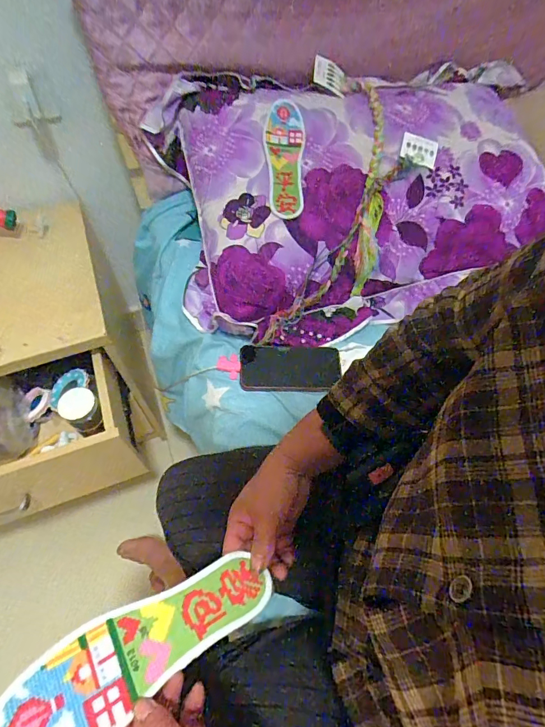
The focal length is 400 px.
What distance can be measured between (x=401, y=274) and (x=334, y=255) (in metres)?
0.132

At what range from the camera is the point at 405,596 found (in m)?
0.204

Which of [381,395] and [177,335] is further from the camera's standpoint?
[177,335]

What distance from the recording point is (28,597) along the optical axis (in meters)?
1.021

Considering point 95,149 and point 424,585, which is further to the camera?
point 95,149

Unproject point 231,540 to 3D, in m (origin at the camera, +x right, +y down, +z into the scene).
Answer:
(-0.039, 0.169, 0.376)

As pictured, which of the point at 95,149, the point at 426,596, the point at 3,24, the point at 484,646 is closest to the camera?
the point at 484,646

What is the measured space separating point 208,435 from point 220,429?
34 mm

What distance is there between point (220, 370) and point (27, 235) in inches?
20.12

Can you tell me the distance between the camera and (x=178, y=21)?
25.56 inches

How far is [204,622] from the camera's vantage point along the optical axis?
0.324 metres

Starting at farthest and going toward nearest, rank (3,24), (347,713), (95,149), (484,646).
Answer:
(95,149) → (3,24) → (347,713) → (484,646)

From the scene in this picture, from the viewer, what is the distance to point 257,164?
638 mm

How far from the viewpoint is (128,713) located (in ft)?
0.908

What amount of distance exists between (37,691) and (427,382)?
14.40 inches

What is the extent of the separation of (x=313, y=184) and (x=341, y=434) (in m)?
0.457

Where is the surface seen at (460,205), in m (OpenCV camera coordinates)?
(0.329, -0.277, 0.691)

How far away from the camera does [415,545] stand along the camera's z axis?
220 millimetres

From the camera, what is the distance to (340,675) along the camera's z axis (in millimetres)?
295

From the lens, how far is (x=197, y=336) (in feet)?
2.095

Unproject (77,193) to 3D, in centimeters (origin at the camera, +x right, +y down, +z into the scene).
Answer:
(-39.3, -34.2, 79.4)

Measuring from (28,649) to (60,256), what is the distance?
0.942 metres

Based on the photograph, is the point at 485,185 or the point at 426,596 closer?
the point at 426,596
